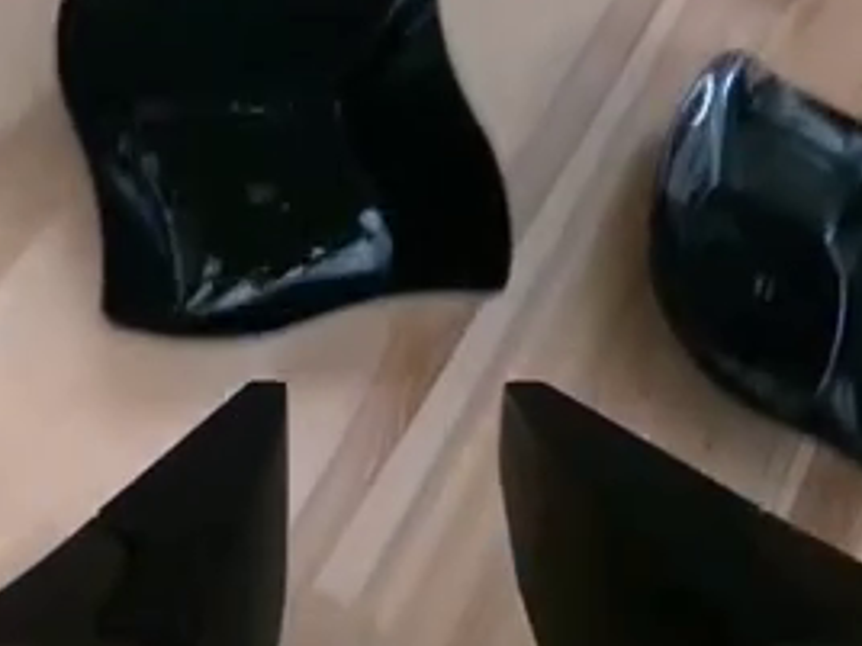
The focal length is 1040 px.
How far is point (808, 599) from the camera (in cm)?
6.1
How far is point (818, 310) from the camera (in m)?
0.241
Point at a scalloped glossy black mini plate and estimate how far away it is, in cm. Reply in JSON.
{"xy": [284, 146], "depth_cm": 22.7}
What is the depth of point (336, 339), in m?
0.242
